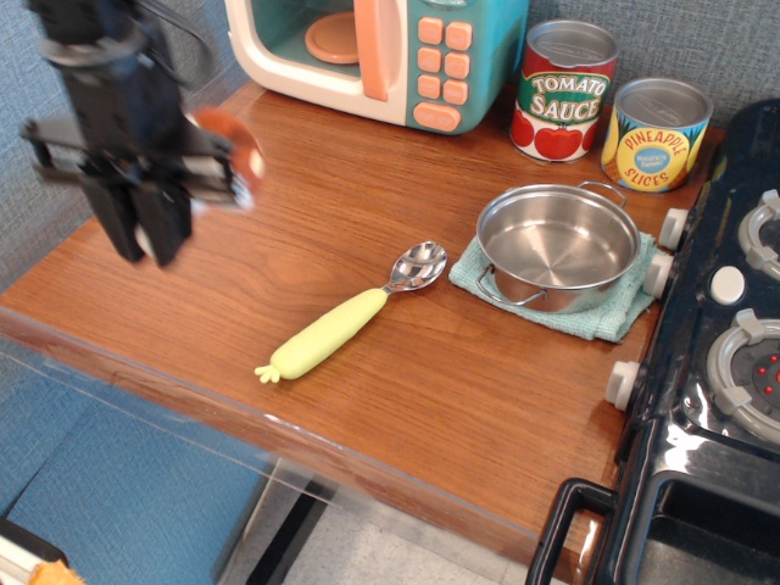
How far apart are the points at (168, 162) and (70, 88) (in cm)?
5.1
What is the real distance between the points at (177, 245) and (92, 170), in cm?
5.1
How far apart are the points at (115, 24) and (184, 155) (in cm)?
5.9
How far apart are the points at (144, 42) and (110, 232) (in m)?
0.098
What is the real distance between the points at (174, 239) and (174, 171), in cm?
3.5
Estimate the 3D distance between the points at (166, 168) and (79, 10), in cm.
7.6
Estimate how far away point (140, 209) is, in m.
0.371
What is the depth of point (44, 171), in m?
0.353
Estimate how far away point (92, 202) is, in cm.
34.7
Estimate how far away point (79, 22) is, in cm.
28.7
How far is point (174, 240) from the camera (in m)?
0.355
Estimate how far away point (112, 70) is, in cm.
29.5
